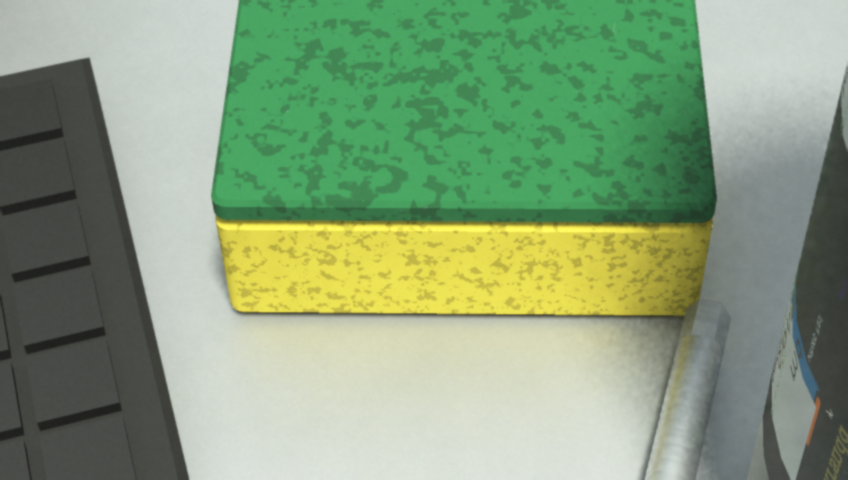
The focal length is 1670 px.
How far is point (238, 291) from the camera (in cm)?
35.0
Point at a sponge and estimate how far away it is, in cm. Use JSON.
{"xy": [465, 157], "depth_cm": 33.4}
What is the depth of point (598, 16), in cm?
35.9
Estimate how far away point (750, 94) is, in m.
0.395
